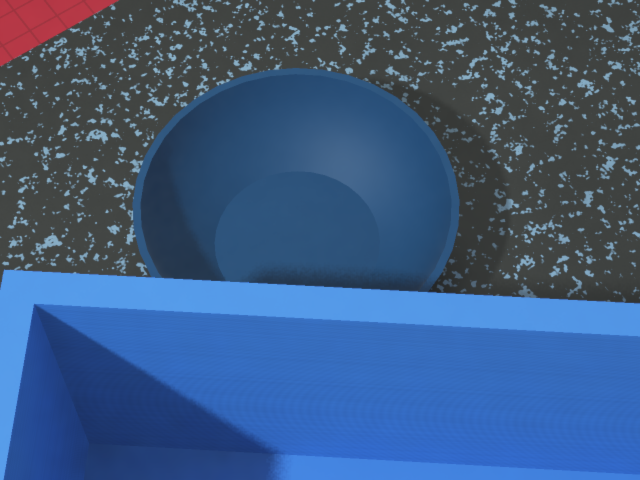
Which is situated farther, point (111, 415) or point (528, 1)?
point (528, 1)

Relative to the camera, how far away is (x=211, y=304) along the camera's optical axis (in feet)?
1.416

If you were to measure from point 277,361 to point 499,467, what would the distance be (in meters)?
0.116

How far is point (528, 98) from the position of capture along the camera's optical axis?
61.2 centimetres

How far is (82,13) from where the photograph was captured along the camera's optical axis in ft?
4.745

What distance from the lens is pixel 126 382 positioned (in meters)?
0.481

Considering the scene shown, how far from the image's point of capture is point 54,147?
0.601m

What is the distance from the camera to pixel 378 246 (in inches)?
22.55

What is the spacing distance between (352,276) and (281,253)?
0.030 m

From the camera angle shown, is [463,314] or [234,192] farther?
[234,192]

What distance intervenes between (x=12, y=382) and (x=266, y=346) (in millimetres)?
79

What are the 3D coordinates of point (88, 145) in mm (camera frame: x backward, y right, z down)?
(-601, -97, -39)

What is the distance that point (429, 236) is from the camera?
0.556 metres

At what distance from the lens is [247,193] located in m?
0.585

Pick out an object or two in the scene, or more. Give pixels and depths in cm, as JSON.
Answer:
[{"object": "bowl", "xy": [297, 187], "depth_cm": 58.6}]

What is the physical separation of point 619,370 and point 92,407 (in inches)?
7.15

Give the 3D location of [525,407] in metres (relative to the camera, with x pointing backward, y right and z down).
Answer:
(-0.479, 0.068, 0.056)

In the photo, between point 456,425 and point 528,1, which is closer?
point 456,425
